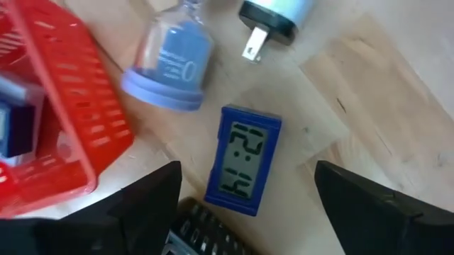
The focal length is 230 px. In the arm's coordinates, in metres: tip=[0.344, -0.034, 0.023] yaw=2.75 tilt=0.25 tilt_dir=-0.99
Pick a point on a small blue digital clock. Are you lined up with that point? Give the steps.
Small blue digital clock: at (242, 168)
Going straight down, the gripper lands at: (254, 155)
Offset right in the image ≈ -0.007 m
Offset up in the image ≈ -0.007 m
Image right, in the arm's axes = (cos(yaw), sin(yaw)) = (cos(2.75), sin(2.75)) = (-0.924, 0.382)
Image up, in the arm's axes = (-sin(yaw), cos(yaw)) = (-0.382, -0.924)
Move = offset right * image right + offset up * image up = -0.007 * (-0.924, 0.382) + (-0.007) * (-0.382, -0.924) = (0.009, 0.004) m
Target = tip + move = (0.344, -0.034) + (0.009, 0.004) = (0.353, -0.030) m
Length of the move = sqrt(0.009^2 + 0.004^2) = 0.010 m
Lined up (within 0.02 m)? 0.010 < 0.02, so yes
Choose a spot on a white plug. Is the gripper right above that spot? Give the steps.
White plug: at (273, 17)
Going straight down, the gripper lands at: (254, 155)
Offset right in the image ≈ 0.008 m
Offset up in the image ≈ 0.069 m
Image right, in the arm's axes = (cos(yaw), sin(yaw)) = (cos(2.75), sin(2.75)) = (-0.924, 0.382)
Image up, in the arm's axes = (-sin(yaw), cos(yaw)) = (-0.382, -0.924)
Move = offset right * image right + offset up * image up = 0.008 * (-0.924, 0.382) + 0.069 * (-0.382, -0.924) = (-0.034, -0.061) m
Target = tip + move = (0.344, -0.034) + (-0.034, -0.061) = (0.310, -0.095) m
Length of the move = sqrt((-0.034)^2 + (-0.061)^2) = 0.070 m
Lined up (within 0.02 m)? 0.070 >= 0.02, so no
